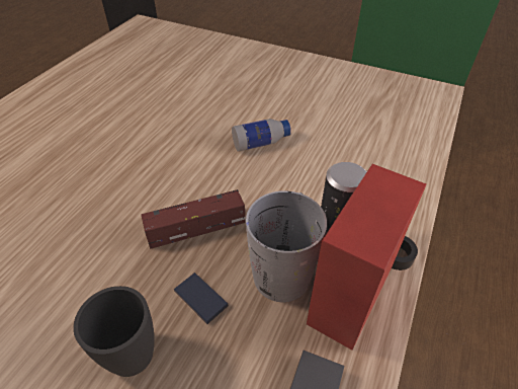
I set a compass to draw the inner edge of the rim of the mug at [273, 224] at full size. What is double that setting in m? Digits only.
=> 0.088
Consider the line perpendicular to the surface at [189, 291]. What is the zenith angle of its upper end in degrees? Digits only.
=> 0
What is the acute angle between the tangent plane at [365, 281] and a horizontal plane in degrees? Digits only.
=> 90
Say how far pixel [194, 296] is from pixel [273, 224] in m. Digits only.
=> 0.137
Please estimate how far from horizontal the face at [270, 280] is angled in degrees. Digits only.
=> 86
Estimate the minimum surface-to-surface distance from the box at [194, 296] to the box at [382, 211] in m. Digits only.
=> 0.100
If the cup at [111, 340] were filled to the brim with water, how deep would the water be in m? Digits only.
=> 0.084
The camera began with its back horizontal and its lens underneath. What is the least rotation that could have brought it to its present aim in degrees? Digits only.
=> 44
